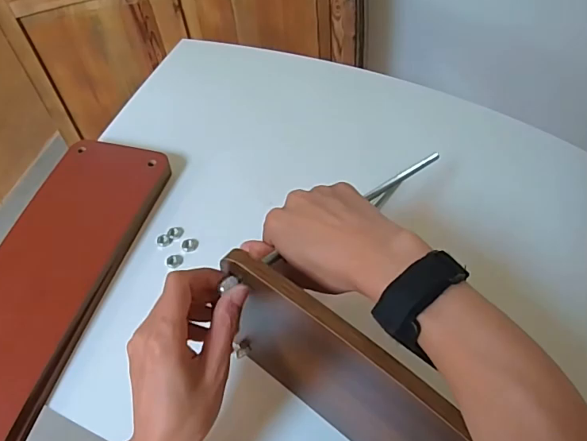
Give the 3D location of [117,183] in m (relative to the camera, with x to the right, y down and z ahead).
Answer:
(-0.200, -0.048, 0.543)

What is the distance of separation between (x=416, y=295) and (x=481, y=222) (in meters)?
0.319

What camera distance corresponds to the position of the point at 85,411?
41.1 cm

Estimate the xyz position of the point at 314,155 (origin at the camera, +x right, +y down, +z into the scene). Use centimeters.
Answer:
(2.8, -8.1, 60.5)

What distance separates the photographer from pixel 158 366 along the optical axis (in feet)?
0.972

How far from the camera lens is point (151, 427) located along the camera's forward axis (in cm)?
29.8

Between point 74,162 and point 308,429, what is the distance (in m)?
0.421

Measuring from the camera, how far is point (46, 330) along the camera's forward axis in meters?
0.429

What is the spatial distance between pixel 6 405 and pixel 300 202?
330 millimetres

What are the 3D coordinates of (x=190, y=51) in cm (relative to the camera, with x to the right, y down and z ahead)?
(-14.4, -27.1, 73.4)

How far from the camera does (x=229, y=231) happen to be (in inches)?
21.03

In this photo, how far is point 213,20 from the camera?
41.77 inches

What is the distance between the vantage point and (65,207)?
1.710ft

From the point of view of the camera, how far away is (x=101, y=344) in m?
0.443

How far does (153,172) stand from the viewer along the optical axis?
22.03 inches
